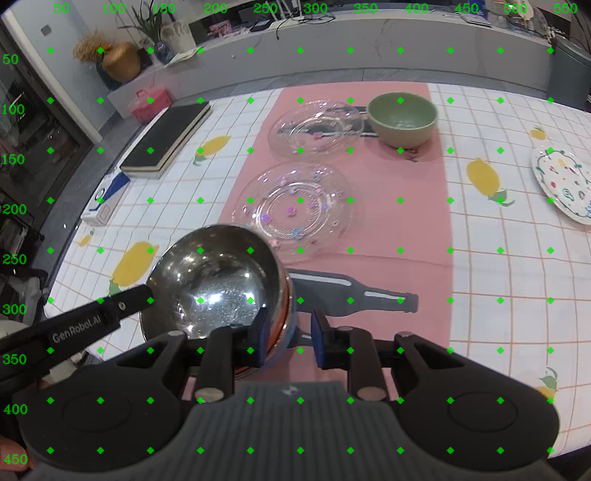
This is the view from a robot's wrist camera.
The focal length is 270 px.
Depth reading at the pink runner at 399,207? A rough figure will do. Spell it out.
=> thirty-one centimetres
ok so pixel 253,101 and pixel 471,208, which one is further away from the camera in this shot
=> pixel 253,101
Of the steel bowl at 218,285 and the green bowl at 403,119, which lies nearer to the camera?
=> the steel bowl
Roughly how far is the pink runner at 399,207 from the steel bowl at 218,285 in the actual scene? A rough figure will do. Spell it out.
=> twenty-two centimetres
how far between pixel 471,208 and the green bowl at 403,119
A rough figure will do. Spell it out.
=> seventeen centimetres
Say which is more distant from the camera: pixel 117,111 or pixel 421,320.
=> pixel 117,111
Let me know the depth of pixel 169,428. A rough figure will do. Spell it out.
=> four centimetres
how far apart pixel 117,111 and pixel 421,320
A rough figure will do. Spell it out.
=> two hundred eighty-six centimetres
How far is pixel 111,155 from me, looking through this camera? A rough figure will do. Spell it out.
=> one hundred sixty-eight centimetres
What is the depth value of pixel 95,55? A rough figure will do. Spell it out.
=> one hundred thirty-nine centimetres
